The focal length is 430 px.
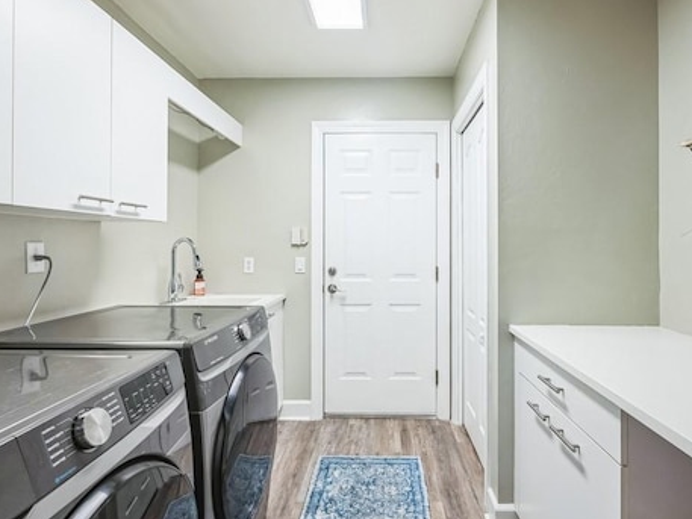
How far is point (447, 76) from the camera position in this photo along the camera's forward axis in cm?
294

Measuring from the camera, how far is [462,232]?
282 cm

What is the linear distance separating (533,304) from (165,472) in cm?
145

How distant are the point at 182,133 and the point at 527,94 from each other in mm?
2149

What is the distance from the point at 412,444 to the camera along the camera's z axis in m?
2.66

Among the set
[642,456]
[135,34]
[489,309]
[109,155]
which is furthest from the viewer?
[135,34]

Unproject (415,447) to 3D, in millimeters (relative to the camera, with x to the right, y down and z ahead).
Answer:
(428, 1123, 2613)

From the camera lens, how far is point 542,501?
4.78ft

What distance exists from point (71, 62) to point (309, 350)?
2224mm

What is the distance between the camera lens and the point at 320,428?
2942mm

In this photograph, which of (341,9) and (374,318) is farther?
(374,318)

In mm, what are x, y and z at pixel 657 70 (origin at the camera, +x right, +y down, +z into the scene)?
(1320, -800, 1703)

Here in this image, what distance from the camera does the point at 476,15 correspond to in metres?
2.16

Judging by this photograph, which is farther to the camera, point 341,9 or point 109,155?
point 341,9

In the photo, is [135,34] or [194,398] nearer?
[194,398]

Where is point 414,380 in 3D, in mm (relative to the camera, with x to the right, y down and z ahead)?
(490, 848, 3048)

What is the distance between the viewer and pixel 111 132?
5.17 ft

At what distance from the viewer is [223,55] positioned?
2.74 m

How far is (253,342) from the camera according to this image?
1711 mm

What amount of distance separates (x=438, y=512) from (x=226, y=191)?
2364 millimetres

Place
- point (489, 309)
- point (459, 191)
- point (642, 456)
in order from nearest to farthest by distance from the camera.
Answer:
point (642, 456), point (489, 309), point (459, 191)

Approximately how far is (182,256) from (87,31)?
1.66 metres

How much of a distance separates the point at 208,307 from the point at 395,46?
5.94 feet
